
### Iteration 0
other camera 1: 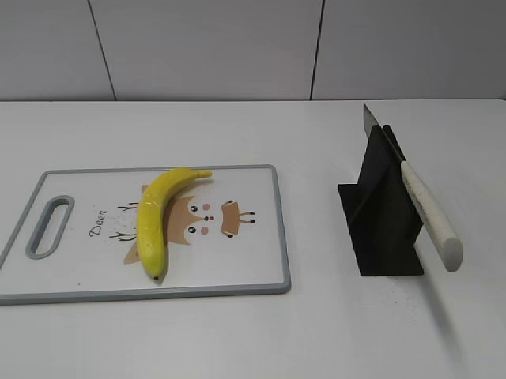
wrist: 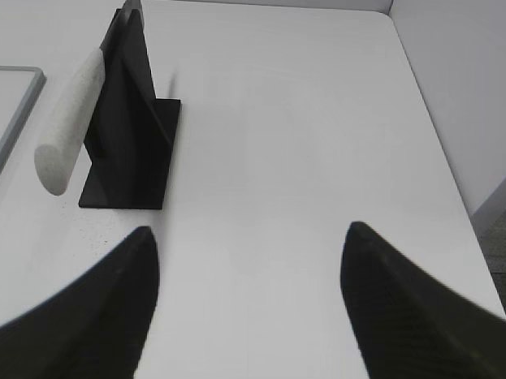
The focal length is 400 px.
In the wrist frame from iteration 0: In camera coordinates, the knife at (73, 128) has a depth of 25.2 cm.

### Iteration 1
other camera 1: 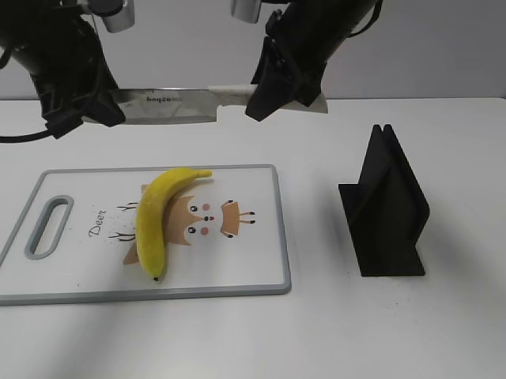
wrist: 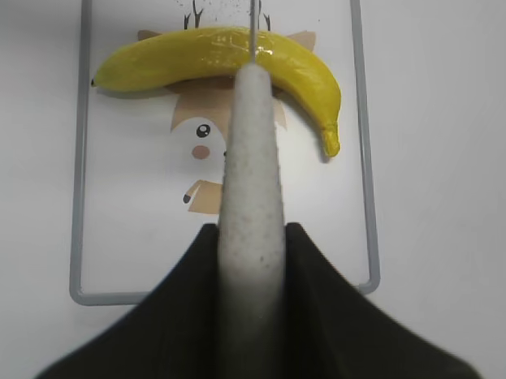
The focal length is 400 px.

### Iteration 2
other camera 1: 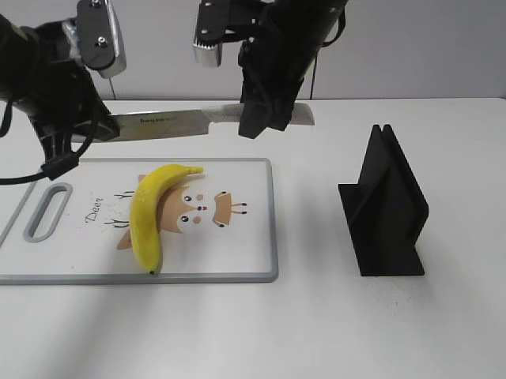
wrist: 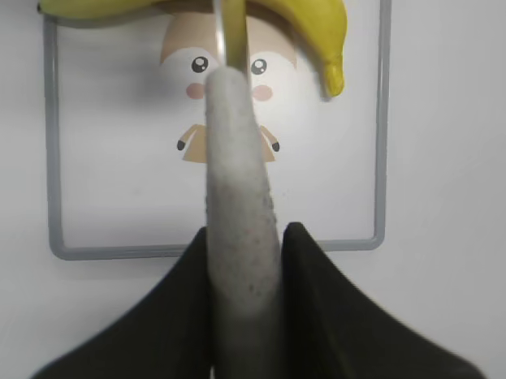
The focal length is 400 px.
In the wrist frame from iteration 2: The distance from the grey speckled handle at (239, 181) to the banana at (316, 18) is 17.7 cm.
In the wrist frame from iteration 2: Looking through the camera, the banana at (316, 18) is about 23.5 cm away.
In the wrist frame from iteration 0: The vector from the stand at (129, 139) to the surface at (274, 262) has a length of 17.1 cm.
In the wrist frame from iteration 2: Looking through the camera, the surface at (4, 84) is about 24.6 cm away.
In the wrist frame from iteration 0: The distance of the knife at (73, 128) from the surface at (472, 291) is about 33.9 cm.
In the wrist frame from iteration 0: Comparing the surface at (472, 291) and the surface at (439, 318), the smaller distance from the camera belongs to the surface at (439, 318).
